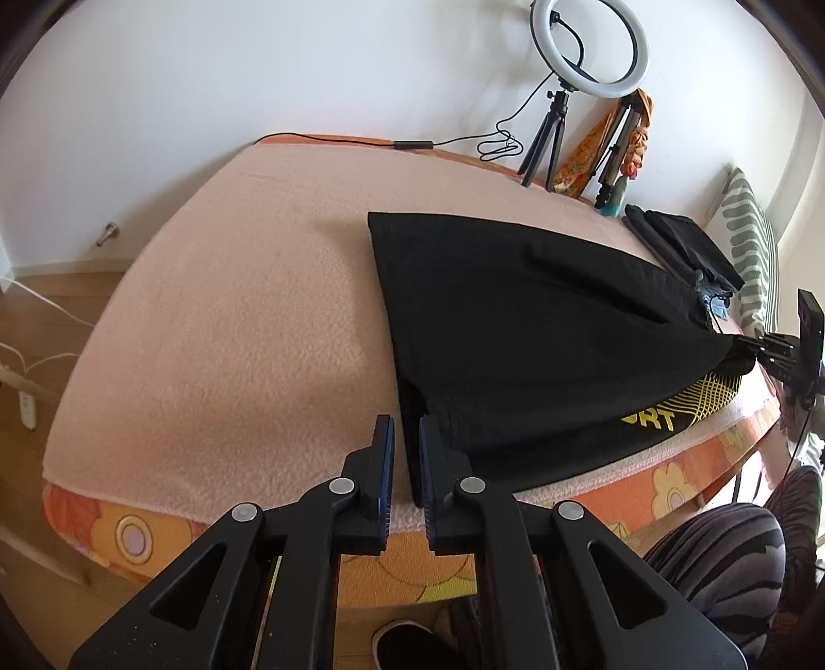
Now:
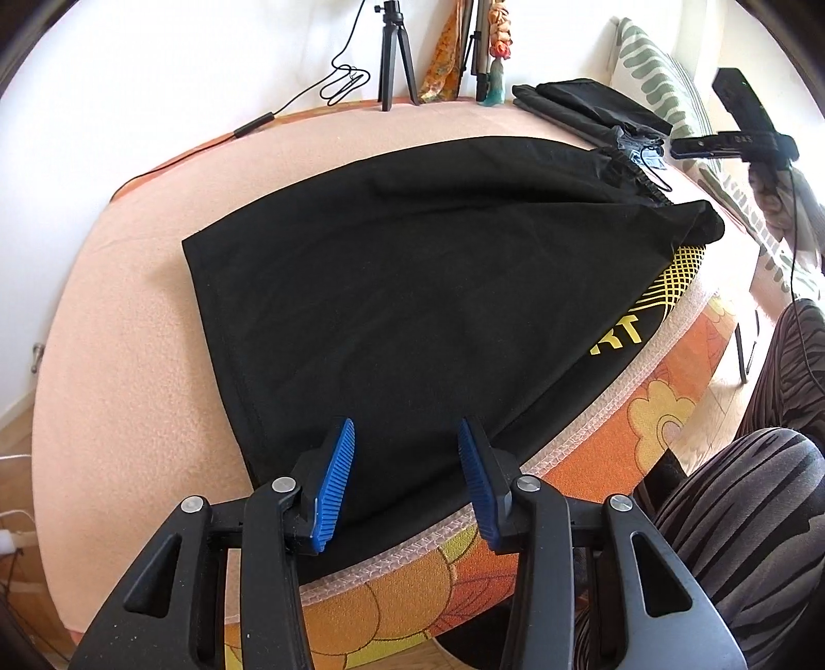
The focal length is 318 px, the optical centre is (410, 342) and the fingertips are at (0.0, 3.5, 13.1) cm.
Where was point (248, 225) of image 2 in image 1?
[430, 230]
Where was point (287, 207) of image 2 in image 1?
[463, 232]
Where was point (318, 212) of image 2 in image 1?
[484, 248]
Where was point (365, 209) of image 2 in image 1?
[515, 262]
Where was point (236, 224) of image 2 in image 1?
[420, 224]
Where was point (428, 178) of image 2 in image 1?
[567, 261]
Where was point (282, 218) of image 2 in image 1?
[457, 238]
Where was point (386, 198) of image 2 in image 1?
[531, 261]
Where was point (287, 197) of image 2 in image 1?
[466, 225]
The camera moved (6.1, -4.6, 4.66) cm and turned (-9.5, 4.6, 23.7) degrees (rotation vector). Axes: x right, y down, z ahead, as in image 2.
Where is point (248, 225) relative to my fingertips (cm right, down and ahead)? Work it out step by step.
In image 1: (430, 230)
Lens distortion: too large to triangulate
Depth by eye ≈ 18.7 cm
Right of the camera ≈ -11.1 cm
Down from the camera ≈ -8.0 cm
From the fingertips = (right, down, depth) − fingertips = (-11.1, -8.0, 18.7) − (0.0, 3.5, 13.1) = (-11.1, -11.5, 5.6) cm
Is that point where the fingertips would close? no
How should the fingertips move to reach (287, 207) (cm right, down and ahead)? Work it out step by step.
In image 1: (463, 232)
Lens distortion: too large to triangulate
Depth by eye ≈ 19.3 cm
Right of the camera ≈ -8.4 cm
Down from the camera ≈ -9.3 cm
From the fingertips = (right, down, depth) − fingertips = (-8.4, -9.3, 19.3) − (0.0, 3.5, 13.1) = (-8.4, -12.8, 6.2) cm
Is that point where the fingertips would close? no
